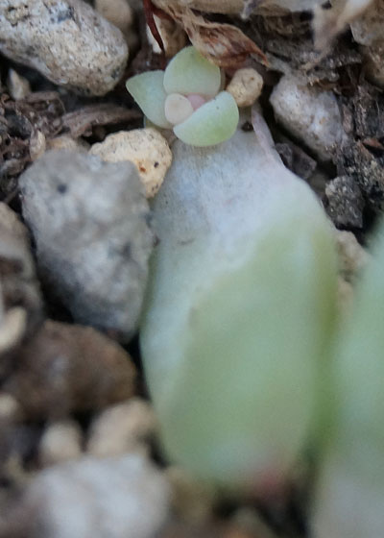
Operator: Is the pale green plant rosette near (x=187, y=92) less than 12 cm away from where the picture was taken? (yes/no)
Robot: yes
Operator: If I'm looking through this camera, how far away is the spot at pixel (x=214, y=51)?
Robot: 5.4 cm
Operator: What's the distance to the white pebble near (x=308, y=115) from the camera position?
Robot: 5.5 cm
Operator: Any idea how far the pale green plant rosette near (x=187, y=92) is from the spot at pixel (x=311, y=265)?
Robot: 1.5 cm
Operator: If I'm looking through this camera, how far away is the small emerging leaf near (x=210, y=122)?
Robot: 5.2 cm
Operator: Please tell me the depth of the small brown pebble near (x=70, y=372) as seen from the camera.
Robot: 4.3 cm
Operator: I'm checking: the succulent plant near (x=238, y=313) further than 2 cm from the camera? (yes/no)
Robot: yes
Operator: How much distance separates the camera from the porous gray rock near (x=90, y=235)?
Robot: 4.7 cm
